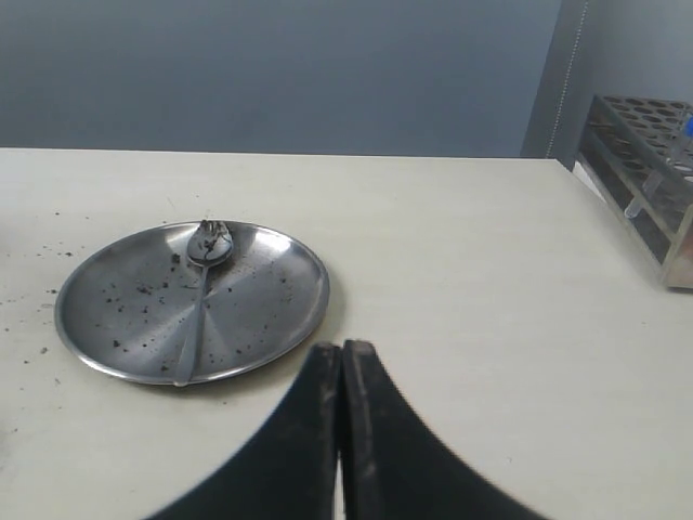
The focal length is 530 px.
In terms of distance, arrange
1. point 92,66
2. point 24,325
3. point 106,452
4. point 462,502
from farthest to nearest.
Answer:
point 92,66
point 24,325
point 106,452
point 462,502

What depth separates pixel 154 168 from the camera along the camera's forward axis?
62.4 cm

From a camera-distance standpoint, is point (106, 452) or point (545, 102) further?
point (545, 102)

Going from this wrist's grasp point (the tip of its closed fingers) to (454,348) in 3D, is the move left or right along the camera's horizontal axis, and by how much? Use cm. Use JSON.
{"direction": "right", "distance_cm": 8.3}

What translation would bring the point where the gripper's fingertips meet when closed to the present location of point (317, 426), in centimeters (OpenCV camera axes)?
(-0.4, -0.3, -3.9)

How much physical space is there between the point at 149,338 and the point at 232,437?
0.341ft

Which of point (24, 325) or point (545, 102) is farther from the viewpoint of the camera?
point (545, 102)

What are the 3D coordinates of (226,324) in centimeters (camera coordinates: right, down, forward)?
(-8.9, 6.5, 40.4)

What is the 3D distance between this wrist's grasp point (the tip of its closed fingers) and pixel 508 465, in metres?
0.25

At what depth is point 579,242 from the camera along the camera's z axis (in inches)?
21.52

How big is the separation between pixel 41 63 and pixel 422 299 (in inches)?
29.17

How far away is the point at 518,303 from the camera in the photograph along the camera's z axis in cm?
45.5

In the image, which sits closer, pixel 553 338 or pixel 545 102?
pixel 553 338

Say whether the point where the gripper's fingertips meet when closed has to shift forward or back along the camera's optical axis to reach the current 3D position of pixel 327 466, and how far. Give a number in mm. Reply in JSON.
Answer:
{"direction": "back", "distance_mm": 49}

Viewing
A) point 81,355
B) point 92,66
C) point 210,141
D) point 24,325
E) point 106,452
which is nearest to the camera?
point 106,452

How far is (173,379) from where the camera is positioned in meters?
0.35

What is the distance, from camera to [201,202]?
566mm

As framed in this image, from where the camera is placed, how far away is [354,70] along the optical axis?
35.59 inches

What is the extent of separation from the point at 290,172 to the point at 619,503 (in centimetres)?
45.9

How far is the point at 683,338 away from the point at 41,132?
3.085 ft

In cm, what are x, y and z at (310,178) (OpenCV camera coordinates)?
(-4.1, -7.1, 63.0)

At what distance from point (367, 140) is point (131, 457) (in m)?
0.74

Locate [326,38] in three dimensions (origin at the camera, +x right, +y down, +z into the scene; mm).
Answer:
(-30, -326, 873)

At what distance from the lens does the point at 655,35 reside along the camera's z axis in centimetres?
81.7

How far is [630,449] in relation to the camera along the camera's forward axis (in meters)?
0.34

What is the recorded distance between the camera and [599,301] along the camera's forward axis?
46.5 centimetres

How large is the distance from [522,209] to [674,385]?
252 mm
